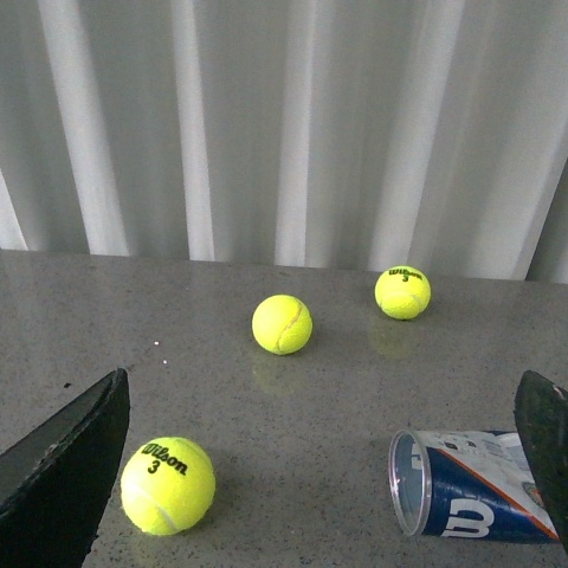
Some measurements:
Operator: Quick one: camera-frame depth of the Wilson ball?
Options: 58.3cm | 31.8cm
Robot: 31.8cm
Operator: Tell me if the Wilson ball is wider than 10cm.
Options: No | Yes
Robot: No
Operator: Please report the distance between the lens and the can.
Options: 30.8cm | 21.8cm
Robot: 30.8cm
